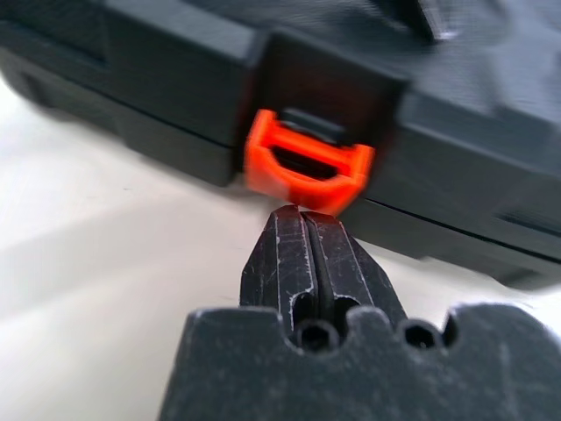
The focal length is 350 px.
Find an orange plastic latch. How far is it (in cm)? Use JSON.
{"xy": [326, 196], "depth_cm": 9.1}
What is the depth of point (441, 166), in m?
0.084
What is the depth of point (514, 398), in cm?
4.2
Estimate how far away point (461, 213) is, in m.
0.095
